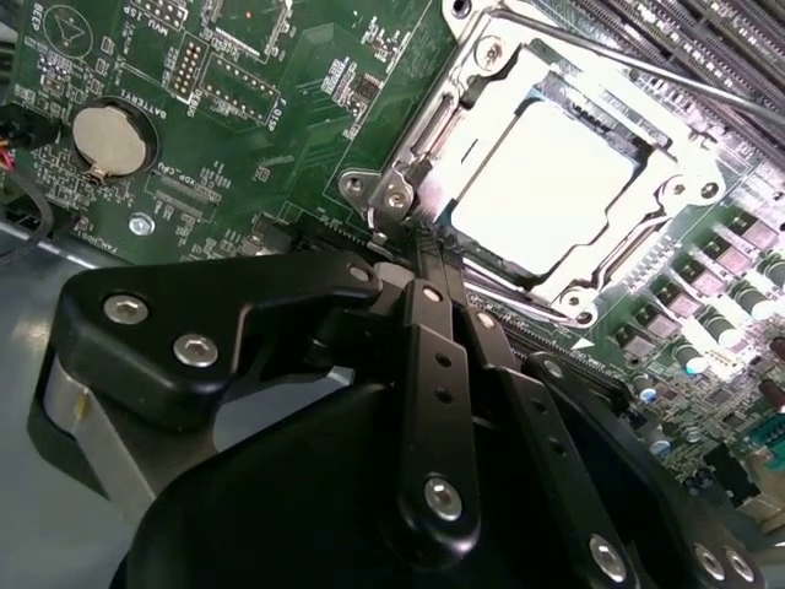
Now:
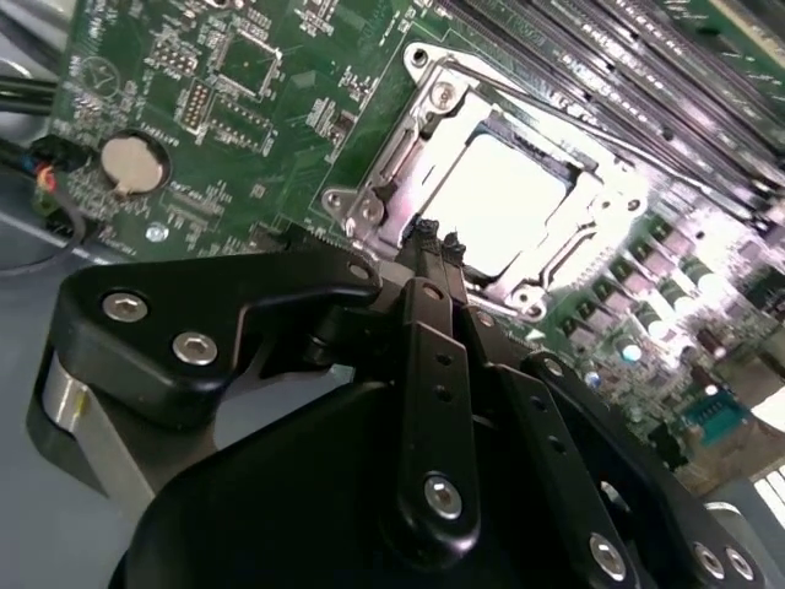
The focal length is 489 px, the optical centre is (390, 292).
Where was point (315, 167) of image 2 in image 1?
[331, 144]
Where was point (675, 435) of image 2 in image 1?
[737, 457]
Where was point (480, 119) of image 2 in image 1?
[533, 83]
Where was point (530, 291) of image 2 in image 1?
[582, 293]
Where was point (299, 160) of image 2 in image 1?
[312, 135]
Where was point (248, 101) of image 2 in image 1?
[251, 62]
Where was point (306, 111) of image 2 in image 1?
[321, 74]
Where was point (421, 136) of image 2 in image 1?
[461, 104]
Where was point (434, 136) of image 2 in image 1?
[478, 104]
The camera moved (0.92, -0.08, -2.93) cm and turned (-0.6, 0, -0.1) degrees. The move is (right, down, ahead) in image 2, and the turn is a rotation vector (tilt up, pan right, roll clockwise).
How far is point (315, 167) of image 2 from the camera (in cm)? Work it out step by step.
In image 1: (331, 144)
Lens distortion: small
Without the rotation = (331, 144) rotated by (0.6, 0, 0.1) degrees = (331, 138)
Disparity in y = 138 - 167 = -29 px
Pixels from centre = 138 - 292 = -154 px
Depth = (focal length * move down - pixels from centre * move ahead) / disparity = (489 * (-0.08) - (-154) * (-2.93)) / (-29) = (-39.12 - 451.22) / (-29) = -490.34 / (-29) = 16.9 cm
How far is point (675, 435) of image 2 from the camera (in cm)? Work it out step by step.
In image 1: (737, 457)
Lens distortion: small
Without the rotation = (737, 457) rotated by (0.6, 0, 0.1) degrees = (736, 452)
Disparity in x = 736 - 675 = 61 px
Pixels from centre = 736 - 390 = 346 px
Depth = (focal length * move right - pixels from centre * move ahead) / disparity = (489 * 0.92 - 346 * (-2.93)) / 61 = (449.88 - (-1013.78)) / 61 = 1463.66 / 61 = 24.0 cm
